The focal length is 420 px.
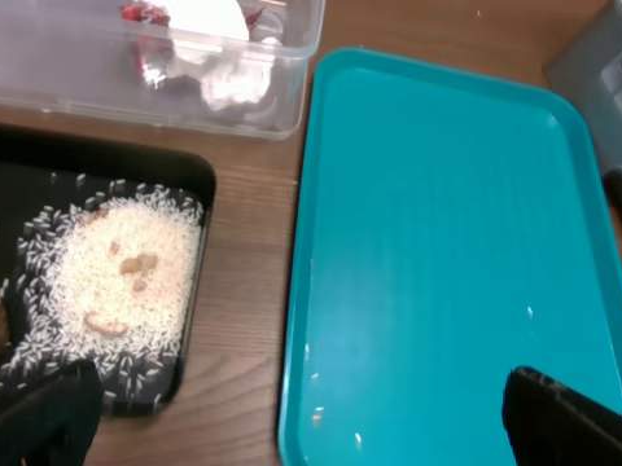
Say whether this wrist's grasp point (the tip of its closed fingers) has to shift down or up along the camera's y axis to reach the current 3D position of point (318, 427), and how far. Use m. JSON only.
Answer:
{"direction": "down", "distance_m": 0.101}

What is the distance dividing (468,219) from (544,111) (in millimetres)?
190

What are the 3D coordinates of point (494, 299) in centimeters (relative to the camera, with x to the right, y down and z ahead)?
(15.7, 5.7, 36.2)

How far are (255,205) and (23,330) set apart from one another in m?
0.188

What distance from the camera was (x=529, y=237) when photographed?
0.397 metres

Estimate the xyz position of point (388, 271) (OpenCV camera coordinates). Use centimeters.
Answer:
(6.4, 3.2, 35.2)

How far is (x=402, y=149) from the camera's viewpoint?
0.408 meters

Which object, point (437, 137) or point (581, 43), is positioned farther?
point (581, 43)

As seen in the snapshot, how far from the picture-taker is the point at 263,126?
382 millimetres

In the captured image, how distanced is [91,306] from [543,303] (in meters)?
0.366

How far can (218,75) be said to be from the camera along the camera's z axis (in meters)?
0.319

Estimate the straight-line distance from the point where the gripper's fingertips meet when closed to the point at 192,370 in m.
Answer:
0.221

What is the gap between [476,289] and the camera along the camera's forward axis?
36.2cm

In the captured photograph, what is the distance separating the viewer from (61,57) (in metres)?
0.310

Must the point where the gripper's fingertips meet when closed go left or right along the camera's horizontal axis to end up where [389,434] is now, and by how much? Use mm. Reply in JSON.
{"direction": "right", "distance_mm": 58}

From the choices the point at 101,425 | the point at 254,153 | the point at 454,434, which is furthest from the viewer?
the point at 254,153

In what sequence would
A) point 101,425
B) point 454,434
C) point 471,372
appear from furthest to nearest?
1. point 471,372
2. point 454,434
3. point 101,425

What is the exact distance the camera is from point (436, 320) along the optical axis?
0.342 meters

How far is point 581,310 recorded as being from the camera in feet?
1.232

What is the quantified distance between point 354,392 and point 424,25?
0.424 metres

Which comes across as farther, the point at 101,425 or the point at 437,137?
the point at 437,137

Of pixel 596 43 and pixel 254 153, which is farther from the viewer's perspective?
pixel 596 43

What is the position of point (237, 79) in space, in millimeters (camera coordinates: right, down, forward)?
(-57, -119, 324)

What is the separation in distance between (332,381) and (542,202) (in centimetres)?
27.8

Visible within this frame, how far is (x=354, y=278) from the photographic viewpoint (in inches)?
13.50

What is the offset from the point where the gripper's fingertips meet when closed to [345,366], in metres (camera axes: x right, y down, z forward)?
(0.028, 0.065, 0.217)

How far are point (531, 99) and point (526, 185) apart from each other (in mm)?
116
